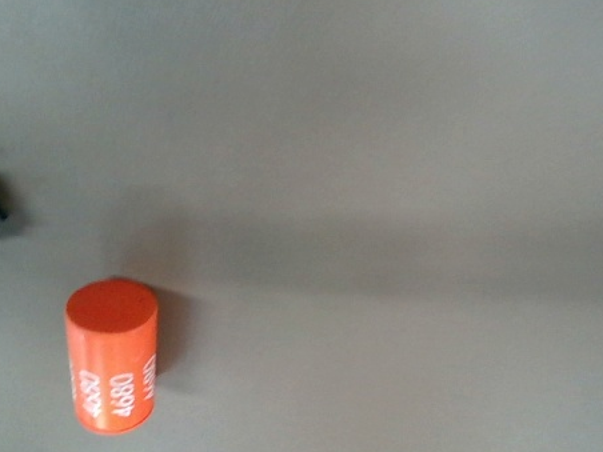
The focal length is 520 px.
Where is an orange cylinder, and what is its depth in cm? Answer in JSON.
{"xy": [112, 314], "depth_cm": 26.2}
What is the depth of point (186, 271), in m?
0.272
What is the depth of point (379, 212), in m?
0.231
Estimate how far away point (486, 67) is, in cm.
19.0
